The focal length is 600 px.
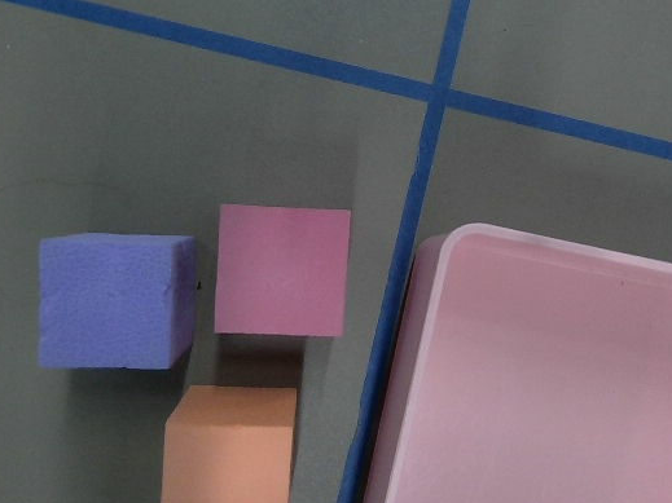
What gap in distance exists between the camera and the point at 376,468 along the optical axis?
32.3 cm

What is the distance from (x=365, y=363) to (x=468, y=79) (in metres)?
0.173

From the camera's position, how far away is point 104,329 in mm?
278

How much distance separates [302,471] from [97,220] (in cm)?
18.4

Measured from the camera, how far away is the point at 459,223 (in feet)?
1.120

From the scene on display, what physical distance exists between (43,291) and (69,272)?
14 millimetres

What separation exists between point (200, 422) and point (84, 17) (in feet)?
0.727

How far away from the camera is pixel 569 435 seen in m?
0.352

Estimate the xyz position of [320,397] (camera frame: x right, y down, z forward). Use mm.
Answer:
(-9, 85, 347)

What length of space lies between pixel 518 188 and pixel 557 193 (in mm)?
23

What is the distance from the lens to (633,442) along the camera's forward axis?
0.354 meters

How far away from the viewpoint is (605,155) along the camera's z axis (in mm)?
341

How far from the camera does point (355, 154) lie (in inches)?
13.21

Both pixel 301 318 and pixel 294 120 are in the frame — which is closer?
pixel 301 318

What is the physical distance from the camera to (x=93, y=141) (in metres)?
0.330

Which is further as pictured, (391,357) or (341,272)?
(391,357)

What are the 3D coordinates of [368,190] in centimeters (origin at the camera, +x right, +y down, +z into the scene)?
(1.8, -3.5, 33.8)

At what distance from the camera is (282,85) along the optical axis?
33.1 centimetres

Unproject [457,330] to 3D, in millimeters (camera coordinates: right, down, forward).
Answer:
(70, 46, 344)

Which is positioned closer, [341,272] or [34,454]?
[341,272]

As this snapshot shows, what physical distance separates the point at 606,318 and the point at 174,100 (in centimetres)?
27.7
